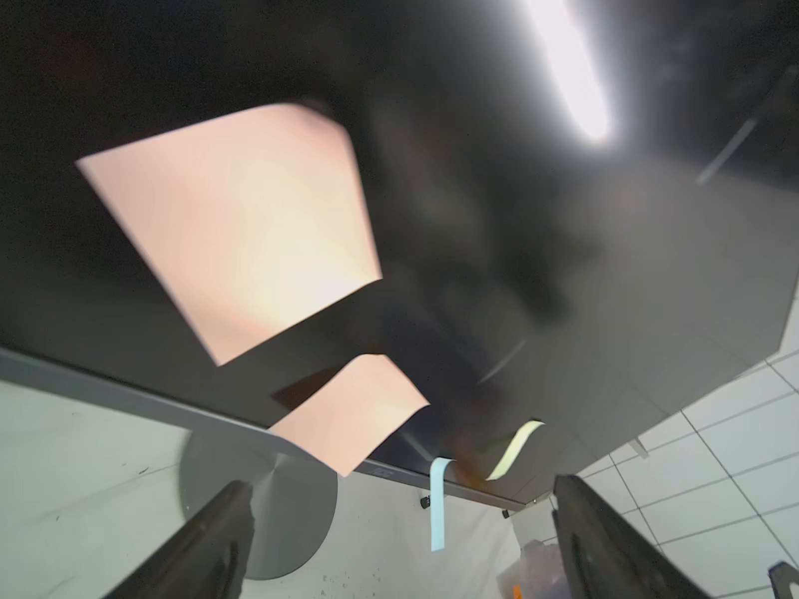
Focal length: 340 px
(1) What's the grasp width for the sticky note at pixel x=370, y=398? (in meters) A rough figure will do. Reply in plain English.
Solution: A gripper closing on the sticky note at pixel x=370, y=398 needs an opening of about 0.08 m.
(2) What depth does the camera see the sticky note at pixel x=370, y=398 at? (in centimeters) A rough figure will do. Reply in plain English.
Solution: In this image, the depth of the sticky note at pixel x=370, y=398 is roughly 21 cm.
